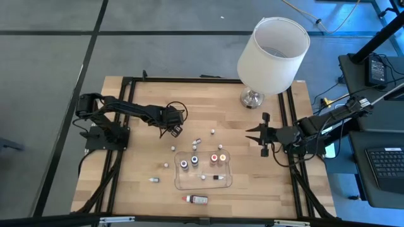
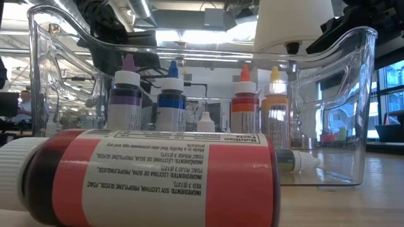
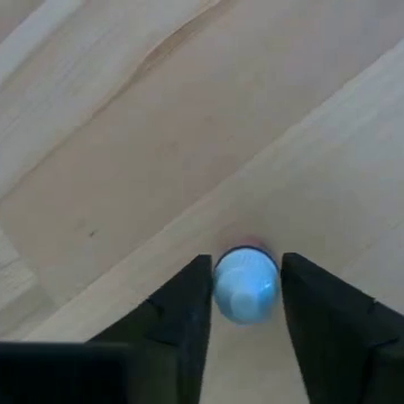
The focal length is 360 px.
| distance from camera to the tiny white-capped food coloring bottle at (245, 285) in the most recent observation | 9 cm |
